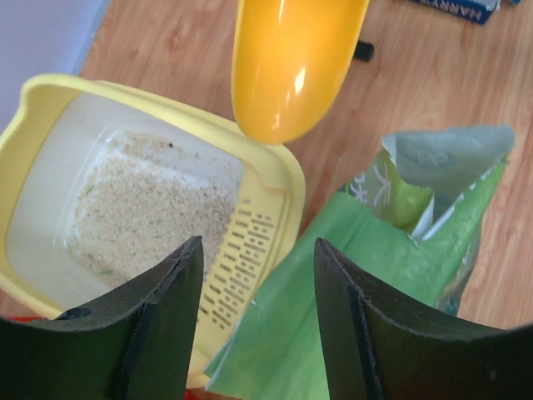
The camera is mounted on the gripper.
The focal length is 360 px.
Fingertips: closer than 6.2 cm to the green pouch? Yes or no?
No.
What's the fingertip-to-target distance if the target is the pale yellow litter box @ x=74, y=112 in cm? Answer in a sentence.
The pale yellow litter box is located 43.7 cm from the end effector's fingertips.
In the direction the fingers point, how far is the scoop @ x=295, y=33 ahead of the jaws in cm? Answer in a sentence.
For the fingertips to be even with the scoop, the arm must advance 7.5 cm.
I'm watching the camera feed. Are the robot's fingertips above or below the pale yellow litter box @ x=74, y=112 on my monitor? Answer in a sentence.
In the 2D image, the robot's fingertips are below the pale yellow litter box @ x=74, y=112.
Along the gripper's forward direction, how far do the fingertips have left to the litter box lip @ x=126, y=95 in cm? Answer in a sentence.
The approach-axis offset between the TCP and the litter box lip @ x=126, y=95 is 24.0 cm.
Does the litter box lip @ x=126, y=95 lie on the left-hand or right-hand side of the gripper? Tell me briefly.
The litter box lip @ x=126, y=95 lies to the gripper's left.
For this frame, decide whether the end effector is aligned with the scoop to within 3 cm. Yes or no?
No.
